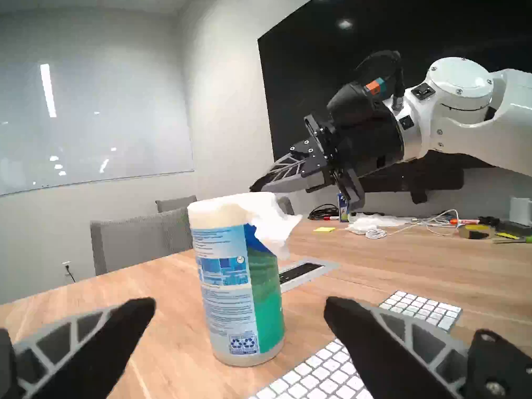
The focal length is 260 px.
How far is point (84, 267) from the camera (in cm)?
237.3
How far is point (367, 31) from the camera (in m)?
0.967
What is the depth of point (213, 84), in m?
2.281
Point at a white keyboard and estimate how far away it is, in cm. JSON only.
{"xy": [439, 314], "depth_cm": 34.9}
